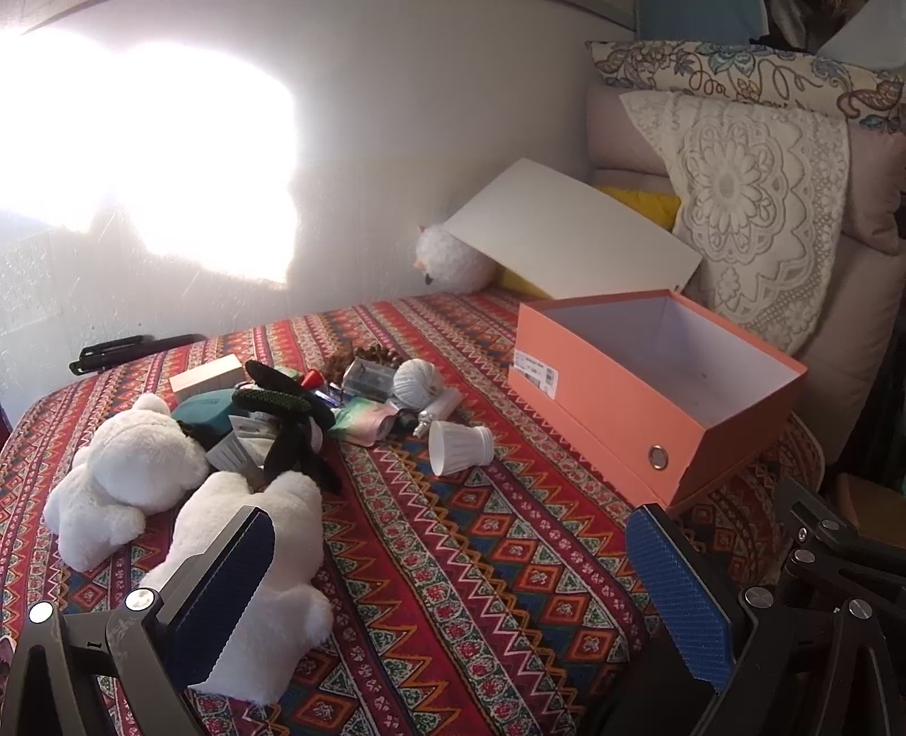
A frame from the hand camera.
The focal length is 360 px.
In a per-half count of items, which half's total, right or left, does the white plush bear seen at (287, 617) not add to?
right

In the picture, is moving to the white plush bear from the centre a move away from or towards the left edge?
towards

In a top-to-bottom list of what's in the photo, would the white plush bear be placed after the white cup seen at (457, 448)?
yes

